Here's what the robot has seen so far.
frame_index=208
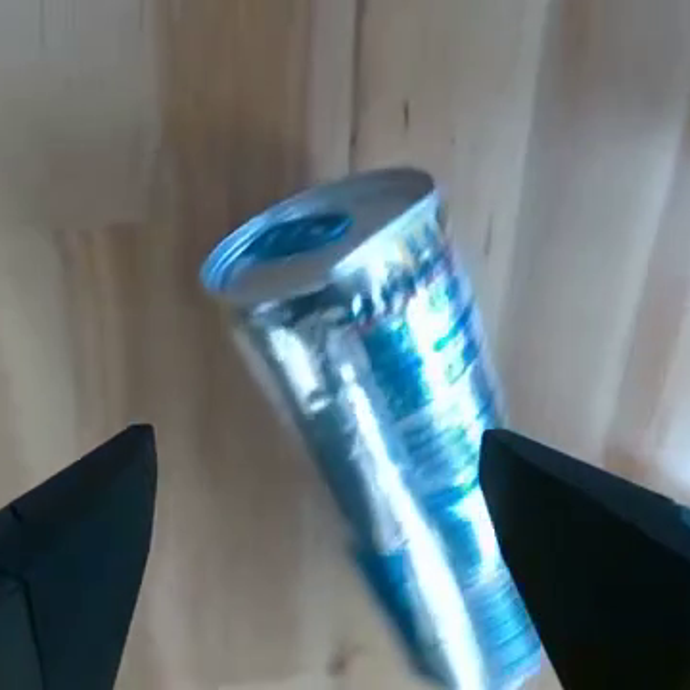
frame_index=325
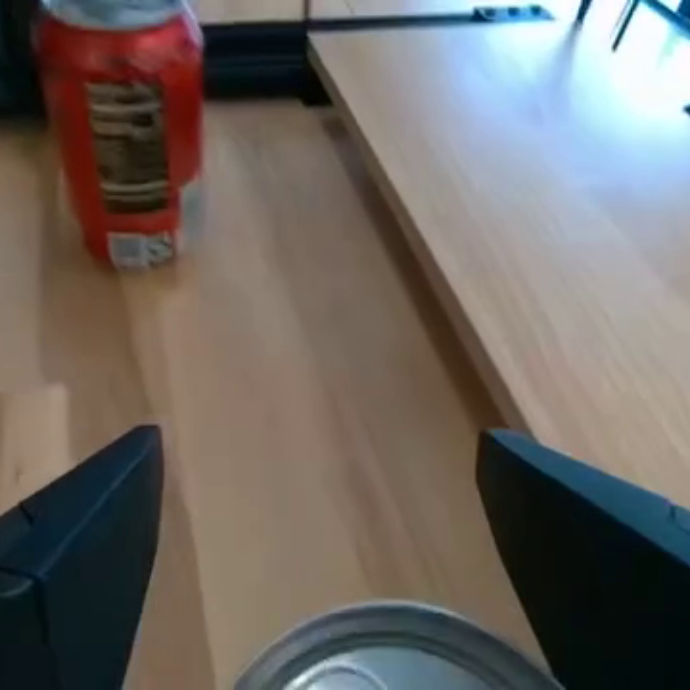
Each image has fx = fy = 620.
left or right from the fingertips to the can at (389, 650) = Right
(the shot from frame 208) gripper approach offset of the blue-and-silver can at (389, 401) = 0.9 centimeters
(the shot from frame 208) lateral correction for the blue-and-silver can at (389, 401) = Right
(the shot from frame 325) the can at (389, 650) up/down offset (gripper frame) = Down: 10.8 centimeters
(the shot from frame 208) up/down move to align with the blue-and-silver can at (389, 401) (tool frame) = Up: 0.5 centimeters
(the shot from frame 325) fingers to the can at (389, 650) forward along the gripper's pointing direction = 5.8 centimeters
